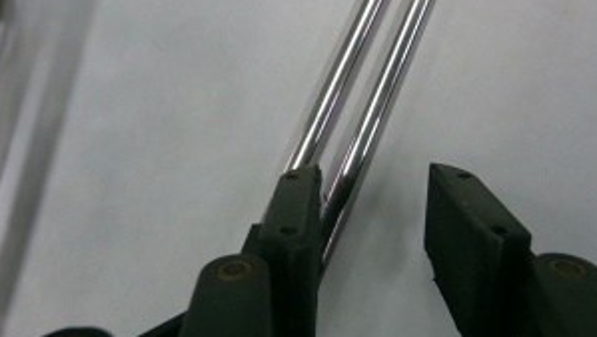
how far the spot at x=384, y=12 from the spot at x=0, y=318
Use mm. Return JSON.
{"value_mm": 143}

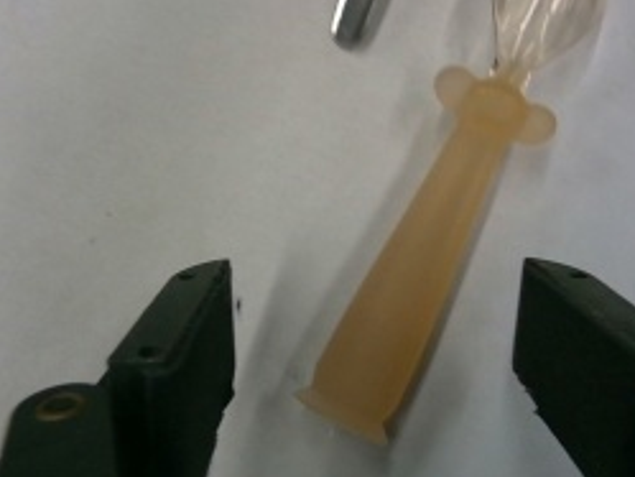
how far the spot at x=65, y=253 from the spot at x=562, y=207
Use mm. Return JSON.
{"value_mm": 116}

